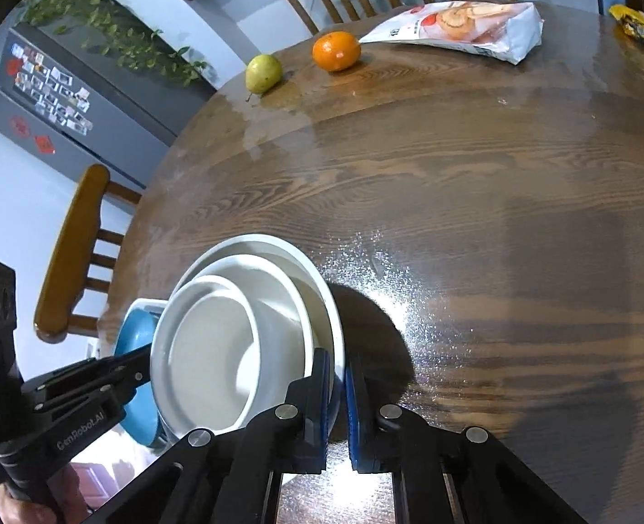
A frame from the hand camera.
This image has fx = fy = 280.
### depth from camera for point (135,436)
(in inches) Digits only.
7.4

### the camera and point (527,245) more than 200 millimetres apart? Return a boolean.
false

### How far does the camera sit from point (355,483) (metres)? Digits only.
0.125

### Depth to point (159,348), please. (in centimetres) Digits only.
13.8

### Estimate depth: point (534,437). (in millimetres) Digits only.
91

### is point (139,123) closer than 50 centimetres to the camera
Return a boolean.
false

